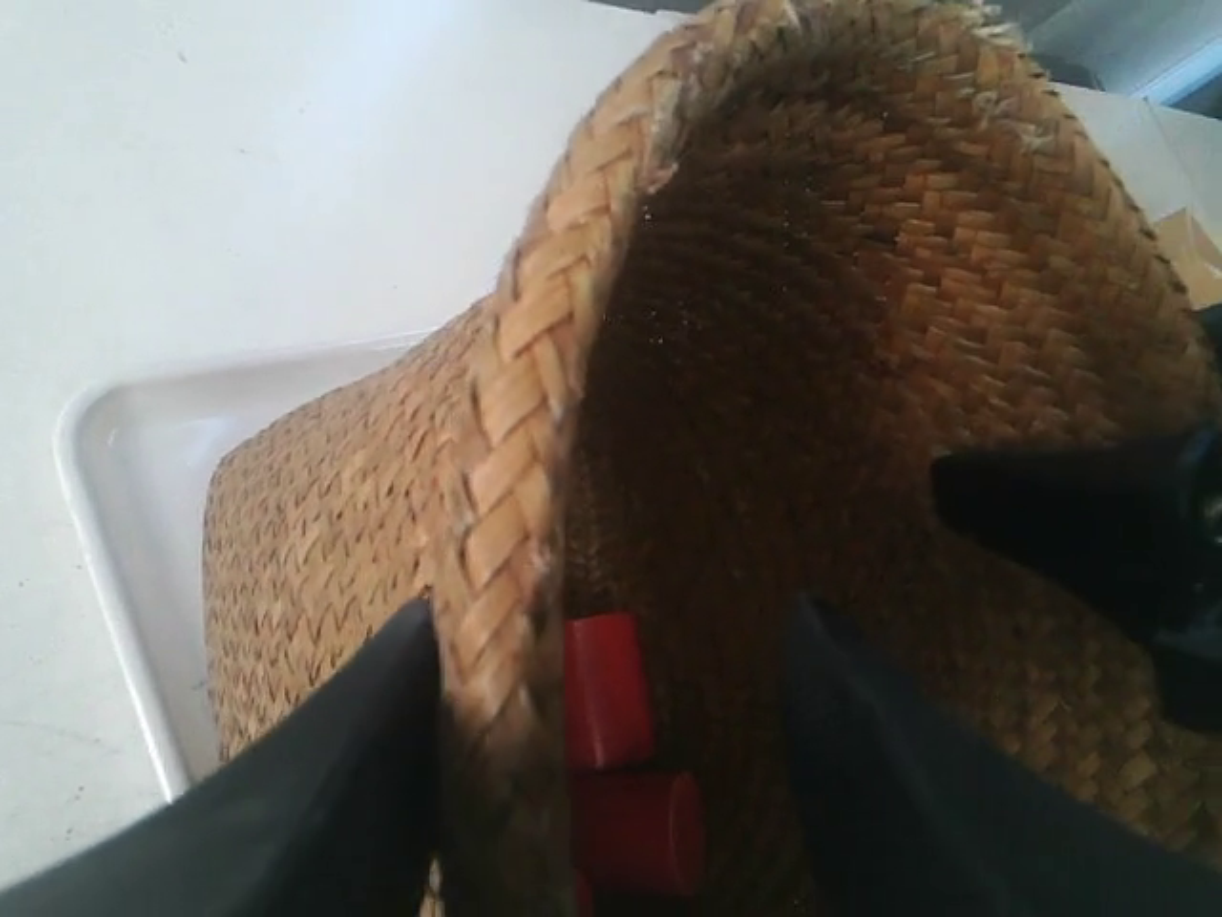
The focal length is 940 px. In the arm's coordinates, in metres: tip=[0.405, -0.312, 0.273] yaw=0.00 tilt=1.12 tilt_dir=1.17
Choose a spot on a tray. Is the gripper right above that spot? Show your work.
Tray: pixel (115, 497)
Going straight down, the gripper lands at: (83, 908)
Error right in the picture ~ -0.029 m, after correcting for the viewing angle (in raw pixels, the point is right of the landing spot)
Error up in the picture ~ 0.126 m
Picture right, in the arm's axes = (cos(yaw), sin(yaw)) = (cos(0.00), sin(0.00)) = (1.000, 0.000)
Picture up, in the arm's axes = (-sin(yaw), cos(yaw)) = (0.000, 1.000)
Move = error right * picture right + error up * picture up = -0.029 * (1.000, 0.000) + 0.126 * (0.000, 1.000) = (-0.029, 0.126) m
Target = tip + move = (0.405, -0.312) + (-0.029, 0.126) = (0.376, -0.186) m
Distance to move = sqrt((-0.029)**2 + 0.126**2) = 0.129 m
Lined up (within 0.02 m)? 0.129 >= 0.02, so no
